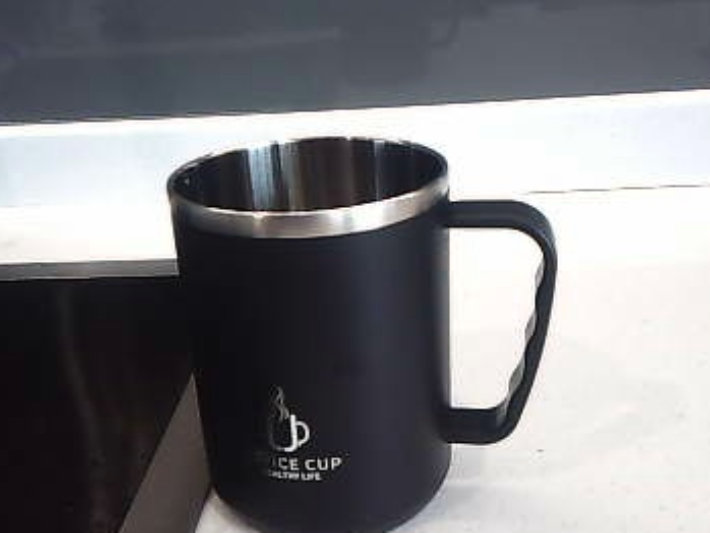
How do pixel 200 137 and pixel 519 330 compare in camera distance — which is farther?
pixel 200 137

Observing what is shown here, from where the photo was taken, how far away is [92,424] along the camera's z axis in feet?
1.664

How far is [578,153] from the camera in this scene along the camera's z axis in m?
0.594

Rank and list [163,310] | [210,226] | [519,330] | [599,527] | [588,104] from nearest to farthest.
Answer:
[210,226], [599,527], [519,330], [163,310], [588,104]

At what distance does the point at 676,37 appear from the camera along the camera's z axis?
0.585m

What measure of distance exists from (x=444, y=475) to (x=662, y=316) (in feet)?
0.568

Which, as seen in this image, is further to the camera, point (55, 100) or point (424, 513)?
point (55, 100)

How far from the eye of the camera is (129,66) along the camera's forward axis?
24.01 inches

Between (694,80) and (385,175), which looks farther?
(694,80)

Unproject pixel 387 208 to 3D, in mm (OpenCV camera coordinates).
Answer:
(8, -15, 238)

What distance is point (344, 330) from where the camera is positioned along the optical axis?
243 mm

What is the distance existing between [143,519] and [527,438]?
140 millimetres

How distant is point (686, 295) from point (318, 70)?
0.914 feet

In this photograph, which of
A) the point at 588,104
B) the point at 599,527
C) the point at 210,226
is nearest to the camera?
the point at 210,226

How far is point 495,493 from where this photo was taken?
305 millimetres

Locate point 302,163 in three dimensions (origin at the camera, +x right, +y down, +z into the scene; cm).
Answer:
(-1.7, -3.3, 29.9)

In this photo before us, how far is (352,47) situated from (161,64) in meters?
0.125

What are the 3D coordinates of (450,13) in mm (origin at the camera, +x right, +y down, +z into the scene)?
(59, -156, 587)

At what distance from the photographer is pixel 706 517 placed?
0.947 ft

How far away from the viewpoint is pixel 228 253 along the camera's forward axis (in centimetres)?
24.2

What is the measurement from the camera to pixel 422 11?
1.928 feet

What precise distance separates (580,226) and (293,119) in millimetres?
196

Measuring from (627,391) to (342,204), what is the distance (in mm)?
148
